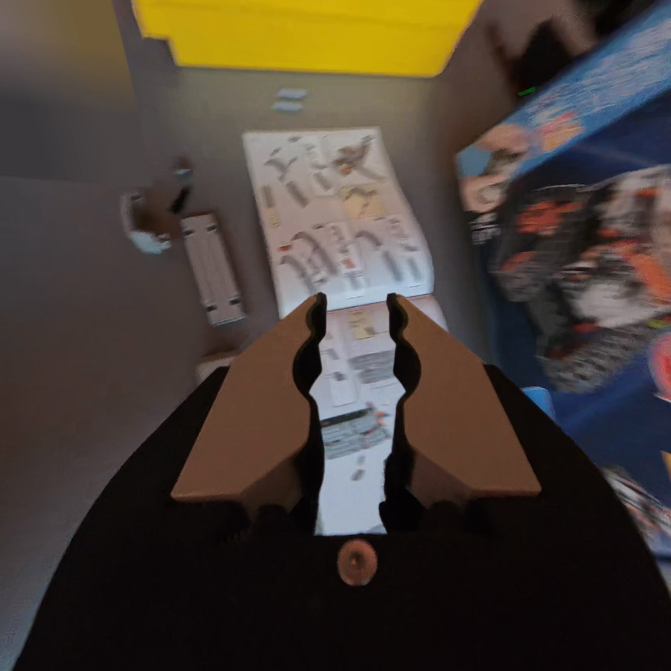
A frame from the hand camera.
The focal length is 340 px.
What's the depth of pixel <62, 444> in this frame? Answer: 22.0 cm
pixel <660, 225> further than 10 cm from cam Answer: Yes
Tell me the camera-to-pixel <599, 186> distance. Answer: 20.1 cm
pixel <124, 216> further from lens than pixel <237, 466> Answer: Yes
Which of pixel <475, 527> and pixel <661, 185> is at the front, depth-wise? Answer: Pixel <475, 527>
